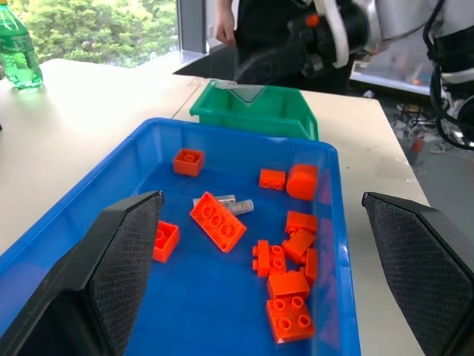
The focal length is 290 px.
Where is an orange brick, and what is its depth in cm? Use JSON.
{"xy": [292, 322], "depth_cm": 21.4}
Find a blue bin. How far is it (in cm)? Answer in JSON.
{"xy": [203, 307], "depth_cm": 22.9}
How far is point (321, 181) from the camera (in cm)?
31.1
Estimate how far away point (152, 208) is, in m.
0.092
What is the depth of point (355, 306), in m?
0.179
